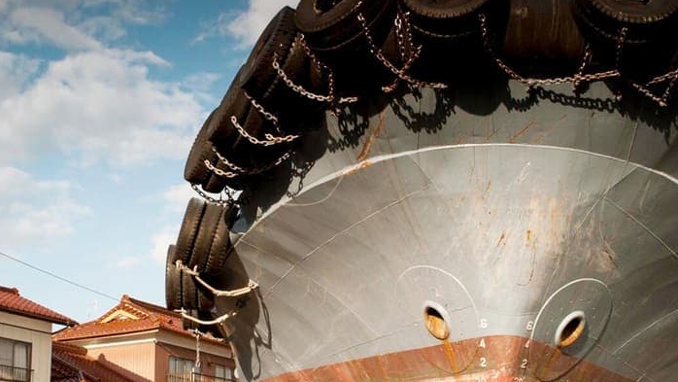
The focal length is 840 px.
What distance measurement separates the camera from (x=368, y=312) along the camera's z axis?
29.2ft

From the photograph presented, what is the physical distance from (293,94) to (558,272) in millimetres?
3163

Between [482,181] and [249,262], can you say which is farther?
[249,262]

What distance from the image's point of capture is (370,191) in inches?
336

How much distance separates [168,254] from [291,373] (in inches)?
89.9

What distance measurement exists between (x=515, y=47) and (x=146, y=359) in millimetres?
25321

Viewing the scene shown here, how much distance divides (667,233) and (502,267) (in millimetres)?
1844

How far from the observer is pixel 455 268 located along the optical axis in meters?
8.24

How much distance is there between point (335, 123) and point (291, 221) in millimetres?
1213

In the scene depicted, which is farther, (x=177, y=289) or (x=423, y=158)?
(x=177, y=289)

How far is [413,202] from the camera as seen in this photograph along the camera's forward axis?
840 centimetres

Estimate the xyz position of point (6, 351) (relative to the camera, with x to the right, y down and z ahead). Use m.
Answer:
(-9.76, 4.71, 24.45)

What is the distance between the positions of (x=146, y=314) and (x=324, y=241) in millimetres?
24691

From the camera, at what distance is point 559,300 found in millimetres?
8122

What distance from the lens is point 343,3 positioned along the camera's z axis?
26.1 feet

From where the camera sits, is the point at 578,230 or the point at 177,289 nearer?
the point at 578,230

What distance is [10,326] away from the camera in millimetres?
24688

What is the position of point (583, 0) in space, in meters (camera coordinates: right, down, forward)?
(2.13, -1.65, 7.48)

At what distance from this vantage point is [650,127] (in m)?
8.10

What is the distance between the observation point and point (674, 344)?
9.32 meters

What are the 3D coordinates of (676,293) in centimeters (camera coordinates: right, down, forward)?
(359, 109, 893)
